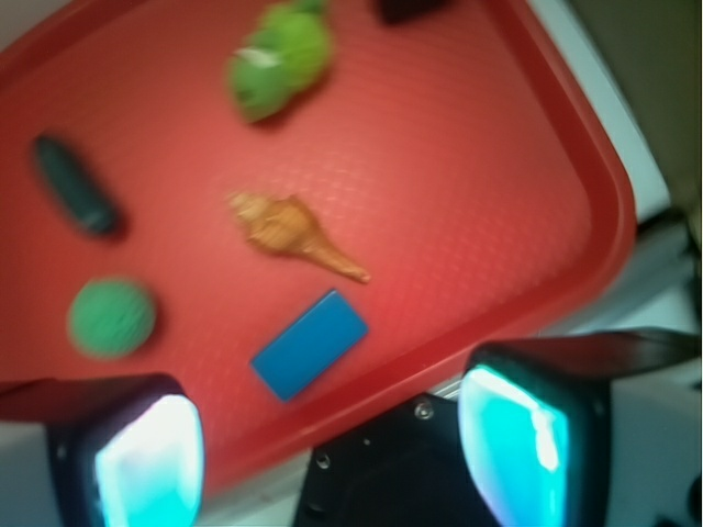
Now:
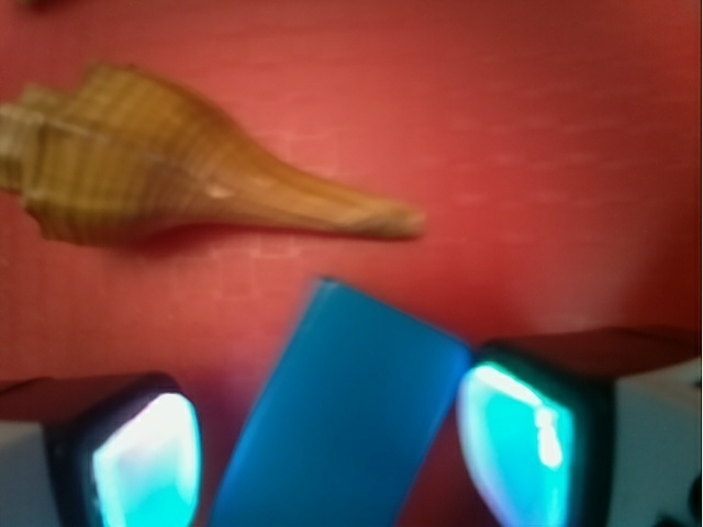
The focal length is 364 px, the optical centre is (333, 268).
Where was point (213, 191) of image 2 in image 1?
[305, 249]
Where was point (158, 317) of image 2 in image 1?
[266, 280]
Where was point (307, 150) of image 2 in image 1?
[339, 240]
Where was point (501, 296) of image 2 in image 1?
[389, 315]
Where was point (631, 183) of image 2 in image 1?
[454, 291]
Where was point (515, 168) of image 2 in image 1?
[411, 271]
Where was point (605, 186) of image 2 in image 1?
[443, 289]
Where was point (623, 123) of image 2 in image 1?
[460, 268]
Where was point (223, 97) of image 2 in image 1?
[316, 210]
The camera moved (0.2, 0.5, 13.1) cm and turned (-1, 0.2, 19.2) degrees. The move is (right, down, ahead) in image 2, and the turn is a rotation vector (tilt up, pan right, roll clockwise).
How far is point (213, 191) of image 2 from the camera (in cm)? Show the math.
Same point in image 1: (305, 249)
Lens distortion: small
Corrected for the turn = (305, 249) rotated by (1, -0.2, -19.2) degrees = (298, 253)
Shift in x = 298 - 213 = 85 px
Pixels from centre = 298 - 333 = -35 px
Depth = (focal length * move right - pixels from centre * move ahead) / shift = (364 * 0.2 - (-35) * 13.1) / 85 = (72.8 - (-458.5)) / 85 = 531.3 / 85 = 6.3 cm
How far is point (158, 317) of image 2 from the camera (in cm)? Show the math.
Same point in image 1: (266, 280)
Lens distortion: small
Corrected for the turn = (266, 280) rotated by (1, -0.2, -19.2) degrees = (271, 295)
Shift in x = 271 - 158 = 113 px
Pixels from centre = 271 - 333 = -62 px
Depth = (focal length * move right - pixels from centre * move ahead) / shift = (364 * 0.2 - (-62) * 13.1) / 113 = (72.8 - (-812.2)) / 113 = 885 / 113 = 7.8 cm
